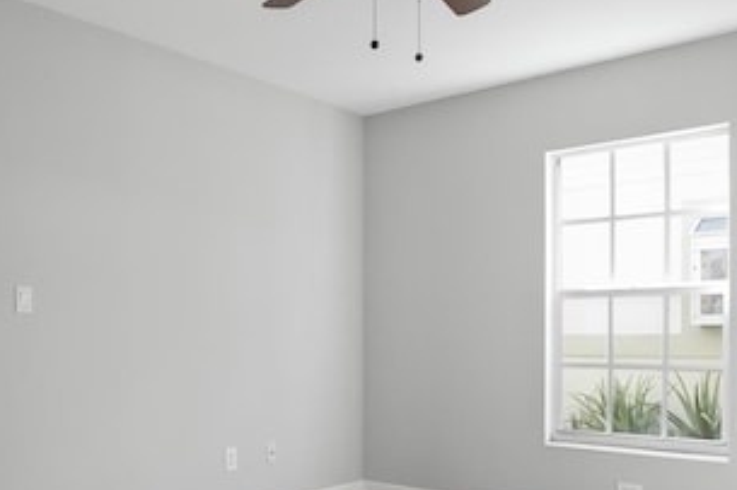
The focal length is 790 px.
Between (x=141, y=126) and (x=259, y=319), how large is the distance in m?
1.33

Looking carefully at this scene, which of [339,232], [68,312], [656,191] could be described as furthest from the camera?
[339,232]

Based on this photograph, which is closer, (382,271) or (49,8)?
(49,8)

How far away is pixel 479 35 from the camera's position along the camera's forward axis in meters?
4.19

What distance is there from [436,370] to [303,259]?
3.71ft

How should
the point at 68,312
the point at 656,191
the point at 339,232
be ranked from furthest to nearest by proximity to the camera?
the point at 339,232 > the point at 656,191 > the point at 68,312

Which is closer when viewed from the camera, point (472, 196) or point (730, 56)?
point (730, 56)

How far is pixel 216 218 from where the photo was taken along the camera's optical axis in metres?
4.53

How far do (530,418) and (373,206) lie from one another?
1834mm

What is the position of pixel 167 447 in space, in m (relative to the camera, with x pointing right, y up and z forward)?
(-1.09, -1.10, 4.09)

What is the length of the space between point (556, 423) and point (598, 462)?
378 mm

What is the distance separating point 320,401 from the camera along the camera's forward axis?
16.8 feet

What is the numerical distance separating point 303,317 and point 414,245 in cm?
91

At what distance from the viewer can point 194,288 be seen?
14.3 feet

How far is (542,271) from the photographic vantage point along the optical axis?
478cm

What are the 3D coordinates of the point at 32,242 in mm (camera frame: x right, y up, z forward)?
(-1571, 7, 3606)

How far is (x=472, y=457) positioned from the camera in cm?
491

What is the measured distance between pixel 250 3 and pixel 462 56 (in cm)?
128

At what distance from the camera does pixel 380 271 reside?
5498mm

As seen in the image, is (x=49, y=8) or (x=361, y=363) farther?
(x=361, y=363)

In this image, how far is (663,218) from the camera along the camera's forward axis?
454cm

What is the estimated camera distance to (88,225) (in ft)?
12.6

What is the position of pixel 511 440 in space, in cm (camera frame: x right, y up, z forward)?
(86, -120, 476)
